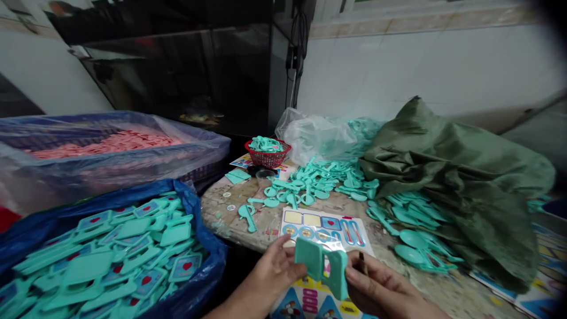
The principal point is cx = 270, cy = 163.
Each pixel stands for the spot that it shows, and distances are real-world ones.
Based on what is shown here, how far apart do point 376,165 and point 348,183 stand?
0.126m

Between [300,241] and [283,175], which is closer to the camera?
[300,241]

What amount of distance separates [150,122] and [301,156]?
3.323 ft

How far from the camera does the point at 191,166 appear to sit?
0.547 meters

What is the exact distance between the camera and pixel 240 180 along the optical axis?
1.739ft

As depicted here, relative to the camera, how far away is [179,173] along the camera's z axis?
50.6cm

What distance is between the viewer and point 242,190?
48.2 centimetres

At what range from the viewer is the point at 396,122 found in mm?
666

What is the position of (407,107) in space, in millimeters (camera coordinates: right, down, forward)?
(675, -368, 685)

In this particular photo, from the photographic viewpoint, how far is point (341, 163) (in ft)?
1.962

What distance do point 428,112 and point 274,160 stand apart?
75.8cm

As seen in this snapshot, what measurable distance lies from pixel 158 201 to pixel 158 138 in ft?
2.461

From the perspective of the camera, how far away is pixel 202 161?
0.599 metres

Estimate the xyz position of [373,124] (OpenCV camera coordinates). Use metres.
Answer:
(0.594, -0.297, 0.802)

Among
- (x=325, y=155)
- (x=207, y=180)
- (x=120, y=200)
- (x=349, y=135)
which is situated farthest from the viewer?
(x=207, y=180)

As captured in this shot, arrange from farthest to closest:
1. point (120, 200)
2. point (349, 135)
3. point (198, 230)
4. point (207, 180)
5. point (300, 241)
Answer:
point (207, 180), point (349, 135), point (120, 200), point (198, 230), point (300, 241)

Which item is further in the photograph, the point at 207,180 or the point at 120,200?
the point at 207,180

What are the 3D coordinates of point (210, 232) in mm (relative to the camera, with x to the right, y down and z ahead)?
(-138, 212, 317)

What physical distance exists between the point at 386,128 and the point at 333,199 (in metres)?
0.572

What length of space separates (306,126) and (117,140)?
1100 millimetres

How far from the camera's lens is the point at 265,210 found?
40.6cm

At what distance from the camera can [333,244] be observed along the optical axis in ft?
1.056

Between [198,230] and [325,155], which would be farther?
[325,155]
